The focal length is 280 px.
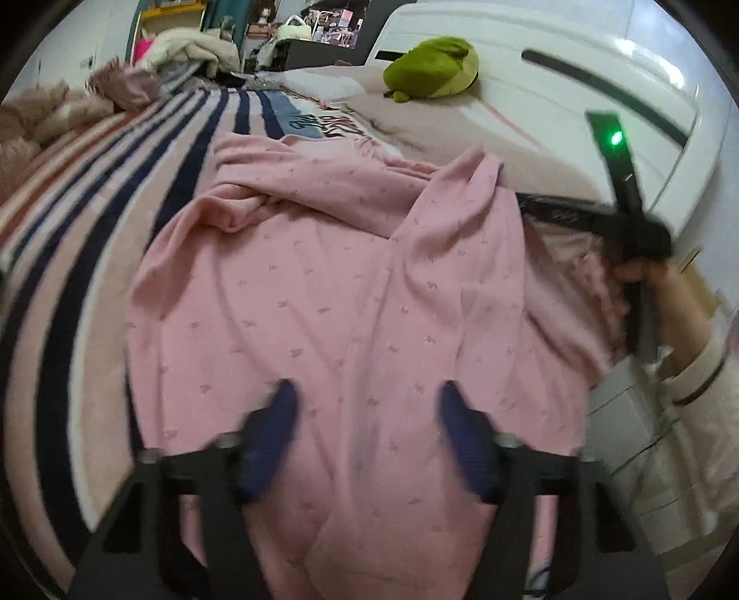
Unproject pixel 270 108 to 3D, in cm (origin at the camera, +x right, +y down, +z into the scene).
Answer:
(-25.8, -53.2, 57.0)

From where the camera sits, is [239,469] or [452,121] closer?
[239,469]

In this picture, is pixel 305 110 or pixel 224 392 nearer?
pixel 224 392

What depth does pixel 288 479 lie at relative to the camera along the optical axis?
9.2 centimetres

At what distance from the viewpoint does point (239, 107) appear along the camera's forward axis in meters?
0.539

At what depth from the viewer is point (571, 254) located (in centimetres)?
29.3

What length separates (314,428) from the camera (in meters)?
0.109

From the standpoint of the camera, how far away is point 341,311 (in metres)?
0.156

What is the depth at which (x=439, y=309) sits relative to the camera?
0.163 metres

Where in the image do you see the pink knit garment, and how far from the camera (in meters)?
(351, 294), 0.166 meters

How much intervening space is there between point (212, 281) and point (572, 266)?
38.4 centimetres

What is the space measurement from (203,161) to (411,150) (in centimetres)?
32.8

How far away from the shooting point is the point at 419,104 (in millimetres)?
555

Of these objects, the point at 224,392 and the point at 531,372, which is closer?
the point at 224,392

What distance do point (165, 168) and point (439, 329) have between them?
0.355m

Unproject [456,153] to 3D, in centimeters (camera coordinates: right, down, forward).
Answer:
(12.7, -22.8, 35.2)

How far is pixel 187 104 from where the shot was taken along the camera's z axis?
1.815ft

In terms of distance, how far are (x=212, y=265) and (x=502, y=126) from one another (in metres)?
0.784

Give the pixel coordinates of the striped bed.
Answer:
[93,240]
